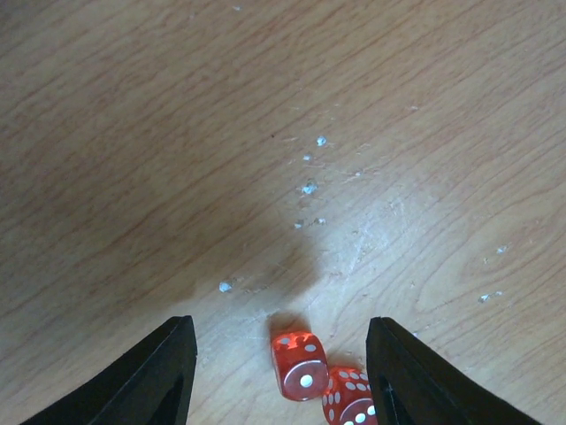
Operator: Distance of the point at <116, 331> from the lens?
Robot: 107 mm.
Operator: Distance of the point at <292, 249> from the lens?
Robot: 115 mm.
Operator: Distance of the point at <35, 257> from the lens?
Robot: 98 mm.
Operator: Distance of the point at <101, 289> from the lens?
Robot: 104 mm.
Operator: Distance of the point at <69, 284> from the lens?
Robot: 101 mm.
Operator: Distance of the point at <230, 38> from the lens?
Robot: 98 mm.
